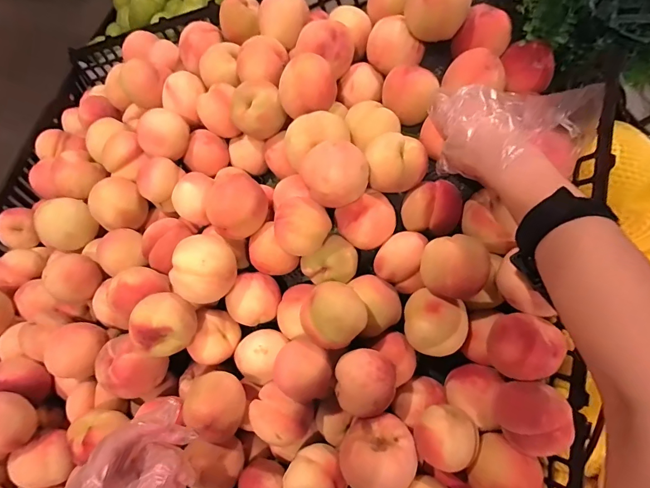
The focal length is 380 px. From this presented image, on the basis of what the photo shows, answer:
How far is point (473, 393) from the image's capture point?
1.343 feet

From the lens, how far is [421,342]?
409 mm

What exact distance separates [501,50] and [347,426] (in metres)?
0.49

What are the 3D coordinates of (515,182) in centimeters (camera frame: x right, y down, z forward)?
(15.3, -4.8, 31.7)

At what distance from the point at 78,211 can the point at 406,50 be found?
48.2 cm

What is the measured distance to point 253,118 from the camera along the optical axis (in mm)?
486

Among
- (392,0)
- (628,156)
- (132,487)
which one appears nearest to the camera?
(132,487)

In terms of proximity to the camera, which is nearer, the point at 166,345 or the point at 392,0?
the point at 166,345

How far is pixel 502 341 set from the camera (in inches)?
14.76

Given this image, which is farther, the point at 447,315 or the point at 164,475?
the point at 447,315

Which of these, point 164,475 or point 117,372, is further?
point 117,372

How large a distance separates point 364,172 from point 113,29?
748 millimetres

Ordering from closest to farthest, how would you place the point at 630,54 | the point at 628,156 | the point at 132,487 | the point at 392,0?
the point at 132,487 < the point at 628,156 < the point at 630,54 < the point at 392,0

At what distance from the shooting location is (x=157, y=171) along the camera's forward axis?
49.3 cm

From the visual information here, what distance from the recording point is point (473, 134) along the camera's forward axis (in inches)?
14.91

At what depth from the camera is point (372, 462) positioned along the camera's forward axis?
1.163 ft

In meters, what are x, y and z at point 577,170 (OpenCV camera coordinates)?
(0.264, -0.075, 0.415)

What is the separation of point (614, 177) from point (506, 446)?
0.938ft

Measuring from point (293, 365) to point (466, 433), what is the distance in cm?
18.3

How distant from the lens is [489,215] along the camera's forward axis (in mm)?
420

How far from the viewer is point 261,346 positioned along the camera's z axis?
42.8cm

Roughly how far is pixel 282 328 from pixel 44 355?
0.966ft

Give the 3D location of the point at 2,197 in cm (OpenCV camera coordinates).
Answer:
(-54.7, -7.7, 63.0)
